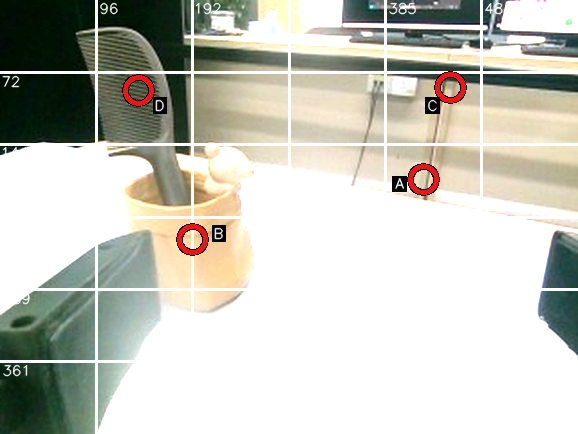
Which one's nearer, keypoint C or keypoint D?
keypoint D
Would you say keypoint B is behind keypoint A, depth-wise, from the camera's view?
No.
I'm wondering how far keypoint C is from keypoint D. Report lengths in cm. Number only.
126.4
